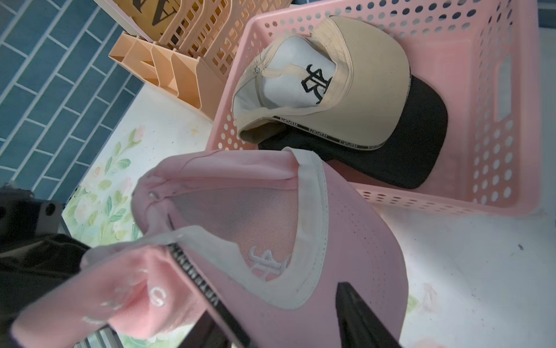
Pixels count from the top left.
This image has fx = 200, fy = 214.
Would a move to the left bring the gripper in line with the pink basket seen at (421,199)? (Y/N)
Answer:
N
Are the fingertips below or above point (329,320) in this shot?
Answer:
The fingertips appear above point (329,320) in the shot.
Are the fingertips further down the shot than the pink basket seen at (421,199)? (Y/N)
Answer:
Y.
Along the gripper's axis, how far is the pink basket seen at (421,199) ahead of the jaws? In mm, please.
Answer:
About 97 millimeters along the axis.
